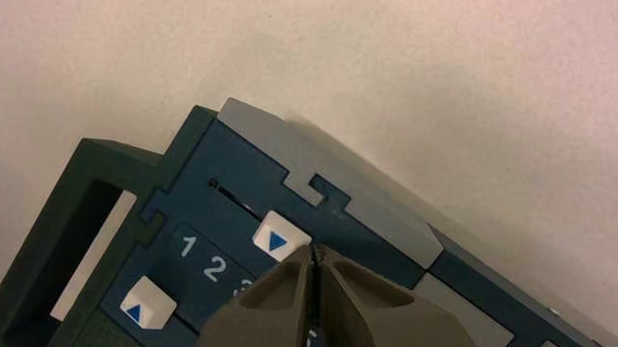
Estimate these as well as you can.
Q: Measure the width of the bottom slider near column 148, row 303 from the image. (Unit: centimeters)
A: 2.0
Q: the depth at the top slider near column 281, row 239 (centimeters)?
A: 15.7
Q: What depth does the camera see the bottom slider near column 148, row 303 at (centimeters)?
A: 16.0
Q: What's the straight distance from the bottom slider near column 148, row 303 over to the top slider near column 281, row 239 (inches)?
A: 2.3
